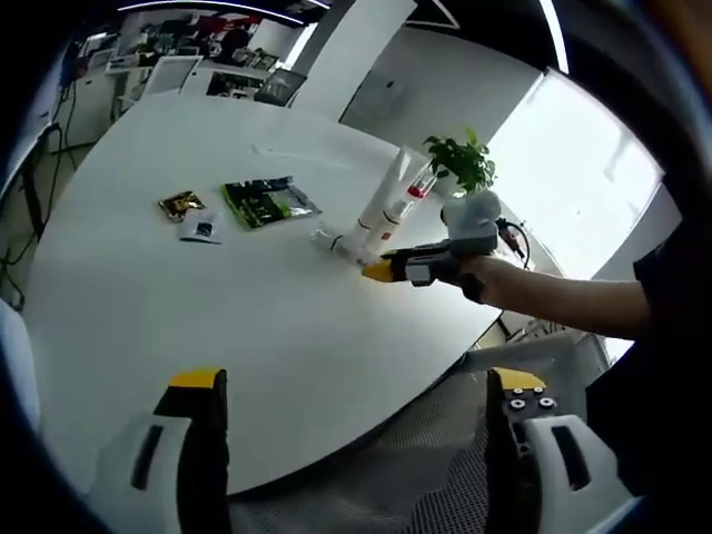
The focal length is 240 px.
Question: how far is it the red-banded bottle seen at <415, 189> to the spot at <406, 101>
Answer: That's roughly 3147 mm.

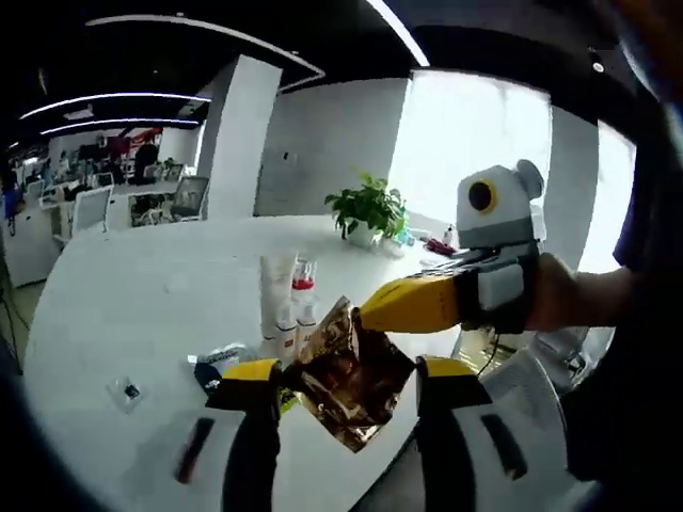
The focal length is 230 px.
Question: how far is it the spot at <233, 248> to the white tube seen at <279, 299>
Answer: That's roughly 528 mm.

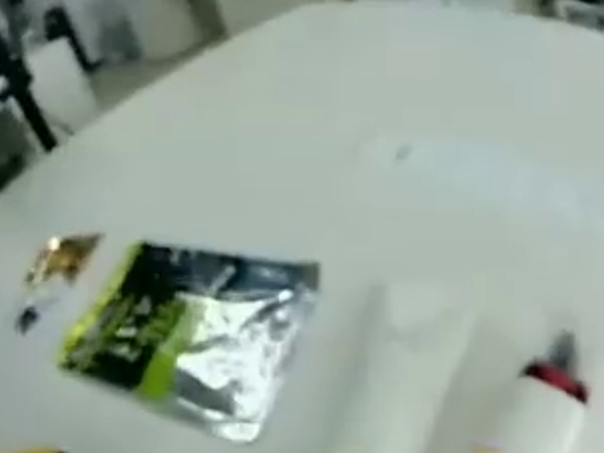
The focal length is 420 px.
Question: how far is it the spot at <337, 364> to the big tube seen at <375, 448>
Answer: That's roughly 54 mm.

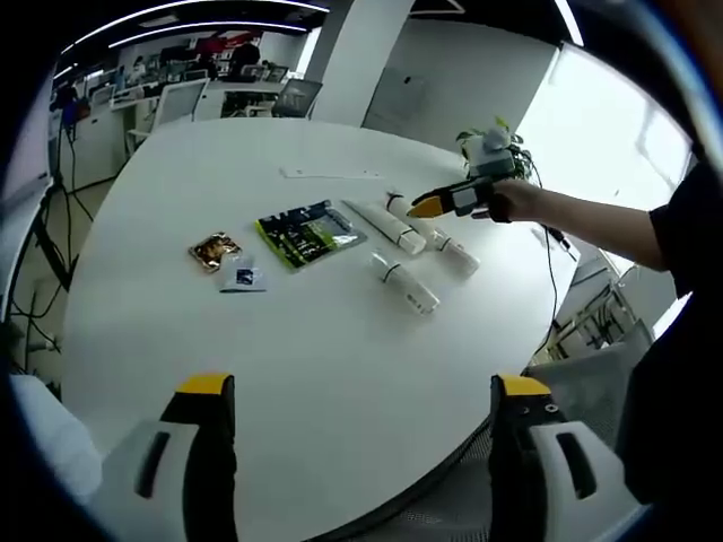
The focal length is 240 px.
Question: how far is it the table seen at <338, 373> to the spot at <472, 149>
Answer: That's roughly 338 mm.

